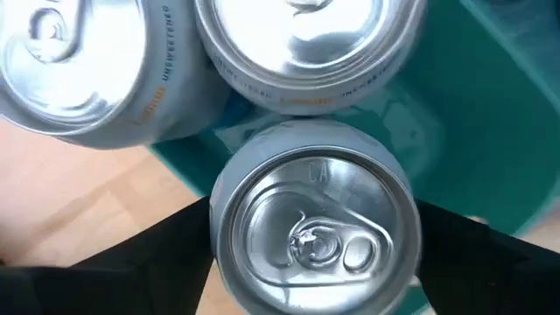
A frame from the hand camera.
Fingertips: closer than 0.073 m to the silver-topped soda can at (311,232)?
Yes.
